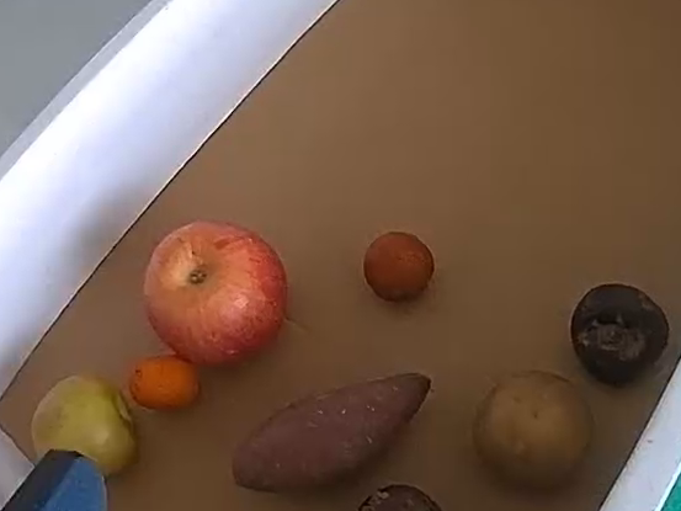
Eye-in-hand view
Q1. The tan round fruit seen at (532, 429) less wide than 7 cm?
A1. yes

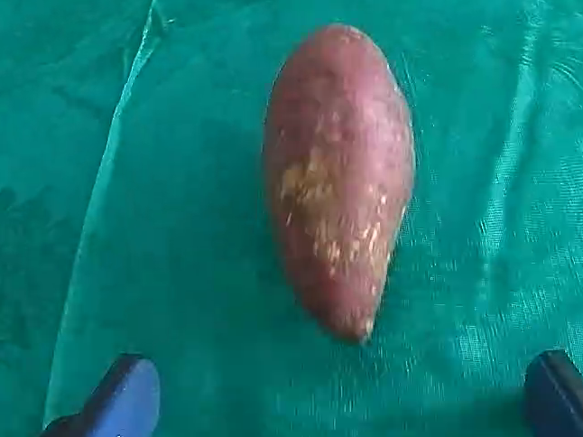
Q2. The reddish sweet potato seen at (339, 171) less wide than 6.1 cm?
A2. yes

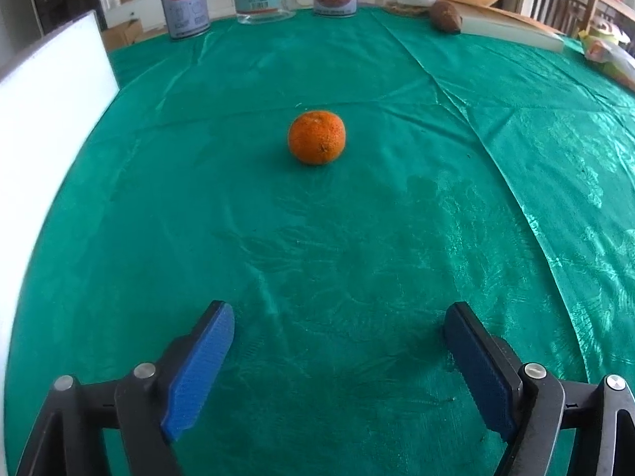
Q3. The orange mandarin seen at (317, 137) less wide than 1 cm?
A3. no

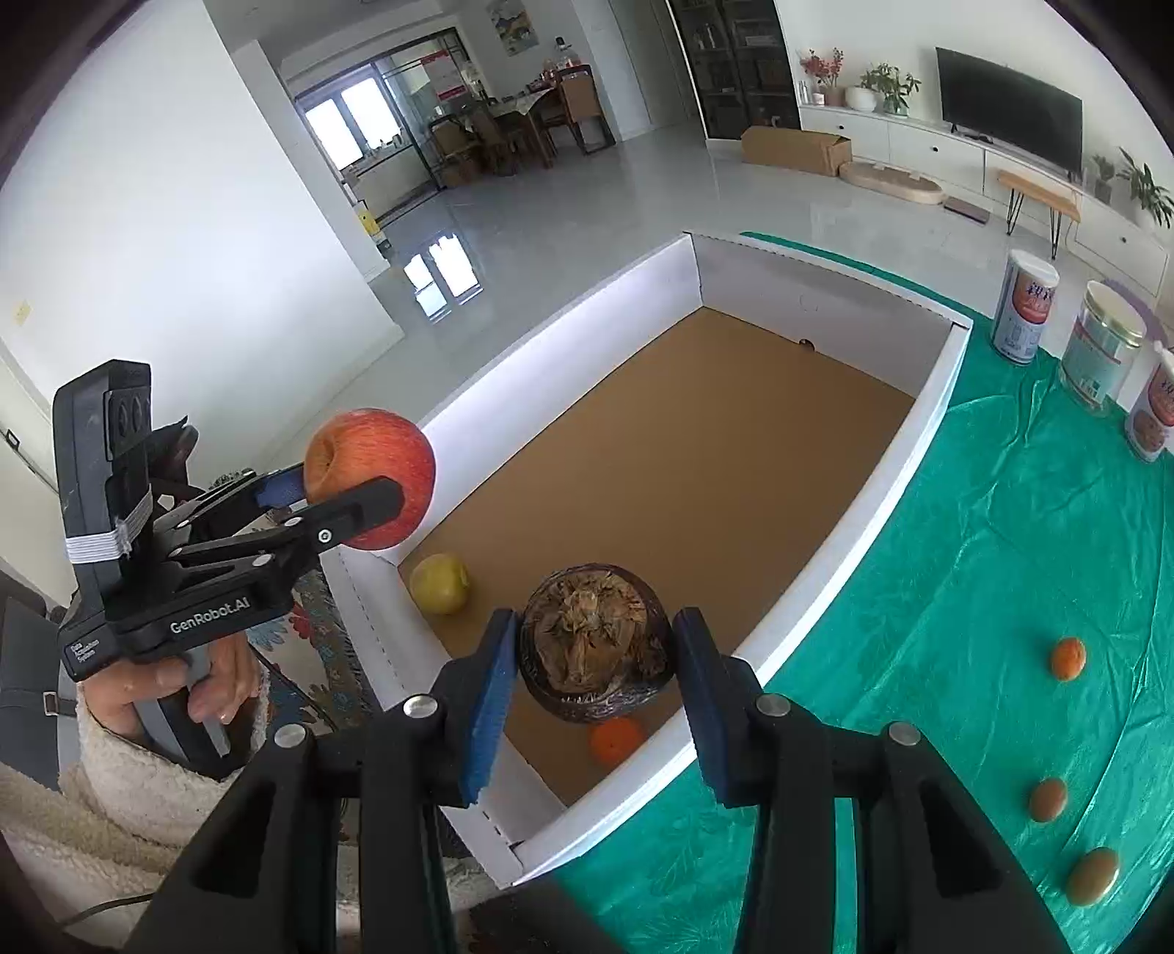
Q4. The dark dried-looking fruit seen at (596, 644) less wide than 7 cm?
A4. yes

